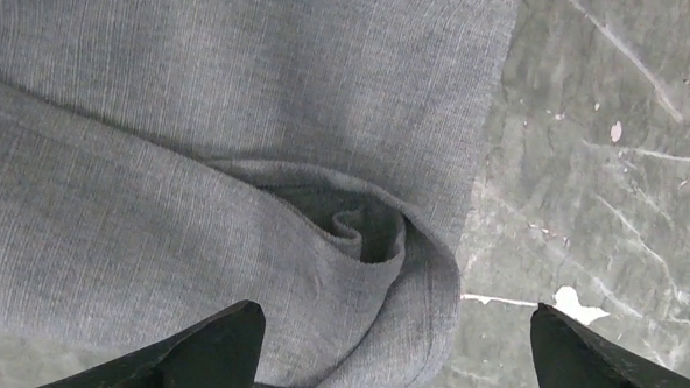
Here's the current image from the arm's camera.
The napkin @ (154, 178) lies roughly 9 centimetres from the fingertips.
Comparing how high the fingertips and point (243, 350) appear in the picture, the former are higher.
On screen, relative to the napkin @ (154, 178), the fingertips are lower.
